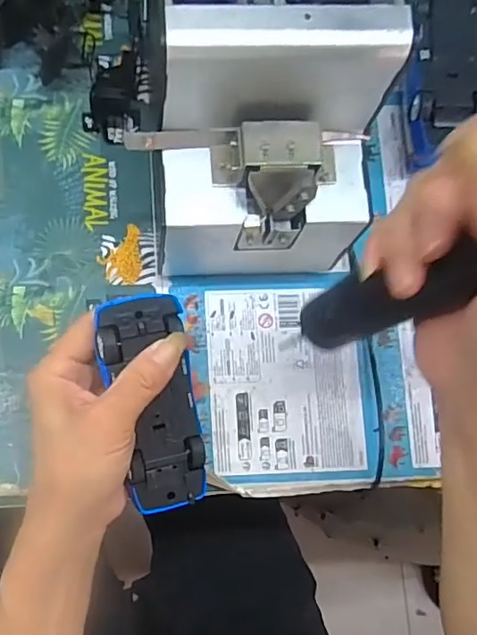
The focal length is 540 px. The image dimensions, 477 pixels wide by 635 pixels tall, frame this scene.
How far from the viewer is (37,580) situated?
0.874 ft

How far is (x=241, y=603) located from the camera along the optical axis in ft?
1.570

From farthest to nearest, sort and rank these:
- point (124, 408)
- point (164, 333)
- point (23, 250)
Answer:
1. point (23, 250)
2. point (164, 333)
3. point (124, 408)

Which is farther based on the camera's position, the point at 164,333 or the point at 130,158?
the point at 130,158

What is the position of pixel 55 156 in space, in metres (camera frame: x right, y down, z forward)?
(-0.139, -0.114, 0.409)

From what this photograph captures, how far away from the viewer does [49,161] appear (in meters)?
0.407

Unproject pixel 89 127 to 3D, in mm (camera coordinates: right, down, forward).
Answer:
(-116, -136, 420)

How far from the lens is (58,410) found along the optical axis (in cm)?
28.1

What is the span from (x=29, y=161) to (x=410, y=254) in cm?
29.5

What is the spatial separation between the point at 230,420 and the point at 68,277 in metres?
0.155

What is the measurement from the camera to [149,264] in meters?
0.396

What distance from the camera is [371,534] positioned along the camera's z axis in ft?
3.065

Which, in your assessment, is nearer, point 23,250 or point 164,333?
point 164,333

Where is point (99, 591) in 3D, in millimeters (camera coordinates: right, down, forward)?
(-142, 281, 490)

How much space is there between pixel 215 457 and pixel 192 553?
0.222 m

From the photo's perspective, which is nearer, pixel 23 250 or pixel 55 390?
pixel 55 390

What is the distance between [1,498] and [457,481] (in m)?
0.280

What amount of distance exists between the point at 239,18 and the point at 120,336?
166mm

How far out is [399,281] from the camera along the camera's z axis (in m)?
0.237

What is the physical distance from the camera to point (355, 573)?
94.9 cm

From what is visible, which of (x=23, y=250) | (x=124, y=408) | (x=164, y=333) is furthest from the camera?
(x=23, y=250)

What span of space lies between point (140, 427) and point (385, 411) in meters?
0.183

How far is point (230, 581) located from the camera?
496 millimetres
